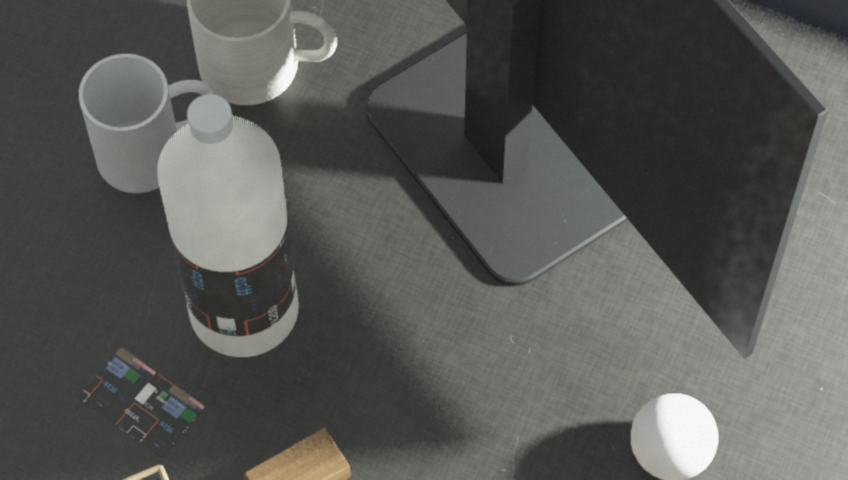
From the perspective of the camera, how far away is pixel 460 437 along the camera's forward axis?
175.9 cm

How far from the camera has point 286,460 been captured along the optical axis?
1.72m

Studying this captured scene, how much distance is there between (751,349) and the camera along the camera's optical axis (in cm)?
165.8

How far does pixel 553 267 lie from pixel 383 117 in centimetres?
19.4

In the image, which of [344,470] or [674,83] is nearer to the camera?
[674,83]

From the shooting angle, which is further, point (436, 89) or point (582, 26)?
point (436, 89)

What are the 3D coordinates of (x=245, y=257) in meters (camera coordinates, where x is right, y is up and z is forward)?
(-0.130, -0.013, 1.637)

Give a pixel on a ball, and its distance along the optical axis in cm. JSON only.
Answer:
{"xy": [674, 437], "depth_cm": 168.9}

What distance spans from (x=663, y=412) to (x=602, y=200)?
0.22 m

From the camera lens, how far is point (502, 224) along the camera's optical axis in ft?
6.01

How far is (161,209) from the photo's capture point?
6.069ft

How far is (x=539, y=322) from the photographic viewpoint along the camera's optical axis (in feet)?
5.91

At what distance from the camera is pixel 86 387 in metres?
1.78

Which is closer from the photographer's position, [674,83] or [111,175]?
[674,83]

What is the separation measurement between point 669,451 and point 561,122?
0.26m

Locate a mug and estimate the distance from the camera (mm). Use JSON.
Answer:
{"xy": [127, 104], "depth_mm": 1859}

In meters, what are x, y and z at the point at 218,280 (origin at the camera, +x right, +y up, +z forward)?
(-0.152, -0.030, 1.666)

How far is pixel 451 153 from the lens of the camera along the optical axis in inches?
73.27

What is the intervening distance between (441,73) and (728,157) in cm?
45.2
